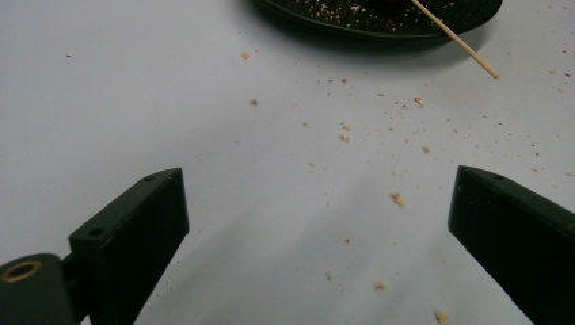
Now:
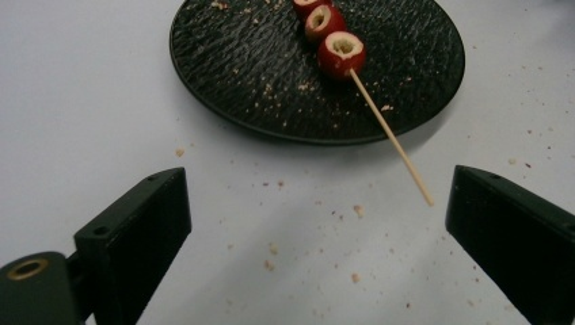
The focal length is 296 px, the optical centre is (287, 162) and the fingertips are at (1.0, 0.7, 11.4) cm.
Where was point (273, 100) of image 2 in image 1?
[331, 14]
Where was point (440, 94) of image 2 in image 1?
[484, 9]
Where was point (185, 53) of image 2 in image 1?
out of view
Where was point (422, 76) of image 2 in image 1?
[463, 1]
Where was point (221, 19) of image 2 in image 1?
out of view
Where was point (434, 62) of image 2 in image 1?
out of view
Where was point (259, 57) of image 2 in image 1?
out of view
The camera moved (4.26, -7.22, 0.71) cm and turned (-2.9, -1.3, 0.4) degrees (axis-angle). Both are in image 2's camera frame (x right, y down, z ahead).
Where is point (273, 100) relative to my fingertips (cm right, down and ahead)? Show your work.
Same point in image 1: (331, 14)
Lens distortion: small
With the camera's turn undone = (331, 14) rotated by (2.9, 1.3, -0.4) degrees = (338, -6)
Parallax in y = -6 − 100 = -106 px
Pixels from centre = -6 − 162 = -168 px
Depth = (focal length × move down − pixels from centre × move ahead) ÷ parallax = (296 × (-7.22) − (-168) × 0.71) ÷ (-106) = (-2137.12 − (-119.28)) ÷ (-106) = -2017.84 ÷ (-106) = 19.0 cm
Right of the camera = (x − centre x) × depth ÷ focal length = (273 − 287) × 19.0 ÷ 296 = -0.9 cm
Down from the camera = (y − centre y) × depth ÷ focal length = (100 − 162) × 19.0 ÷ 296 = -4.0 cm
From the fingertips = (right, down, depth) − fingertips = (-0.9, -4.0, 19.0) − (1.0, 0.7, 11.4) = (-1.9, -4.7, 7.6) cm
Between the fingers? no
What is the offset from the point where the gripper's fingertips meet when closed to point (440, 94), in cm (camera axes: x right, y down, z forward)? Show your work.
Same point in image 1: (484, 9)
Lens distortion: small
With the camera's turn undone = (484, 9) rotated by (2.9, 1.3, -0.4) degrees = (499, -15)
Parallax in y = -15 − 94 = -109 px
Pixels from centre = -15 − 162 = -177 px
Depth = (focal length × move down − pixels from centre × move ahead) ÷ parallax = (296 × (-7.22) − (-177) × 0.71) ÷ (-109) = (-2137.12 − (-125.67)) ÷ (-109) = -2011.45 ÷ (-109) = 18.5 cm
Right of the camera = (x − centre x) × depth ÷ focal length = (440 − 287) × 18.5 ÷ 296 = 9.6 cm
Down from the camera = (y − centre y) × depth ÷ focal length = (94 − 162) × 18.5 ÷ 296 = -4.2 cm
From the fingertips = (right, down, depth) − fingertips = (9.6, -4.2, 18.5) − (1.0, 0.7, 11.4) = (8.6, -4.9, 7.1) cm
Between the fingers? no
